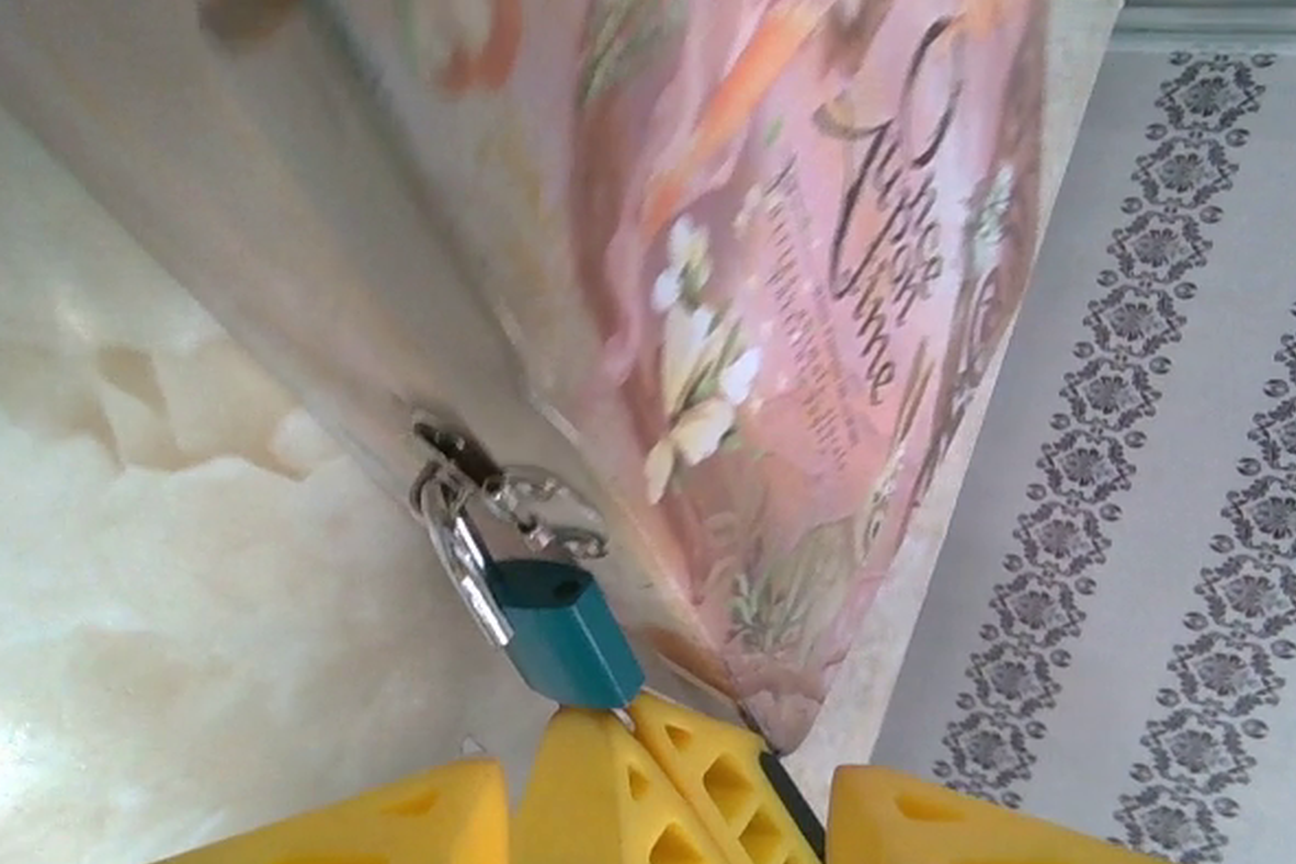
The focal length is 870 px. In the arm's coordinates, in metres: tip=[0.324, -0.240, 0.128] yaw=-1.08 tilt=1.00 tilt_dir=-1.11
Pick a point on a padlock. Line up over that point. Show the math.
Padlock: at (562, 628)
Spot straight below the gripper: (131, 531)
Error right in the picture ≈ 0.027 m
Error up in the picture ≈ -0.007 m
Picture right, in the arm's axes = (cos(yaw), sin(yaw)) = (cos(-1.08), sin(-1.08)) = (0.471, -0.882)
Picture up, in the arm's axes = (-sin(yaw), cos(yaw)) = (0.882, 0.471)
Move = error right × picture right + error up × picture up = 0.027 × (0.471, -0.882) + (-0.007) × (0.882, 0.471) = (0.007, -0.027) m
New position = tip + move = (0.324, -0.240) + (0.007, -0.027) = (0.331, -0.267) m
Distance to move = √(0.007² + (-0.027)²) = 0.028 m
Already lined up (within 0.02 m)? 0.028 ≥ 0.02, so no
